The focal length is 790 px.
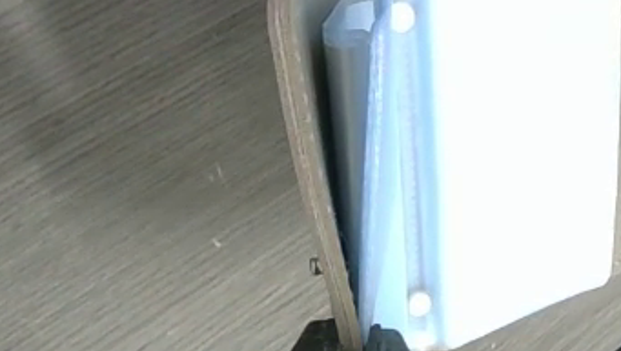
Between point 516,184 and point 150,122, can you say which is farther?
point 150,122

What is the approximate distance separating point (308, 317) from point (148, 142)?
90mm

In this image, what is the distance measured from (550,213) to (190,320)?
120mm

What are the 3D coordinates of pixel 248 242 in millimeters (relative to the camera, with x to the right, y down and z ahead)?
(-20, 22, 260)

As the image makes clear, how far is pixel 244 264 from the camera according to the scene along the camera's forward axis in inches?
10.30

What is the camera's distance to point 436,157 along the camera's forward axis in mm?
191

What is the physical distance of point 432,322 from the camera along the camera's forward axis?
7.90 inches

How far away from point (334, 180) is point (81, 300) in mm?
126

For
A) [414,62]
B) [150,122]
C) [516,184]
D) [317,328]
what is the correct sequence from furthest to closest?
[150,122] > [516,184] > [414,62] > [317,328]

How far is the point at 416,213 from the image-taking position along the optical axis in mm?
193

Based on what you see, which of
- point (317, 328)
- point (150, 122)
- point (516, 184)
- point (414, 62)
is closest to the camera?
point (317, 328)

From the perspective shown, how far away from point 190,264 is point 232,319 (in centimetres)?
2.7

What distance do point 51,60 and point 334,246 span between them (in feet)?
0.383

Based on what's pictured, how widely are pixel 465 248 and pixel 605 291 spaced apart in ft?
0.631

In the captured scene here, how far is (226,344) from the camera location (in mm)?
267

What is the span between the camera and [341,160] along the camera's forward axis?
0.467 ft

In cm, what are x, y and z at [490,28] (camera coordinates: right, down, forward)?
(4.4, -3.6, 19.1)

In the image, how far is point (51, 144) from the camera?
22.1cm

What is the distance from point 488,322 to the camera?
8.26 inches

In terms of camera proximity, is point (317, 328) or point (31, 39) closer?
point (317, 328)

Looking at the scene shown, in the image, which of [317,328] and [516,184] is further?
[516,184]

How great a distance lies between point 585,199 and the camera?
22.1 cm

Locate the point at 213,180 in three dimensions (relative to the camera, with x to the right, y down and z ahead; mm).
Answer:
(-29, 2, 248)
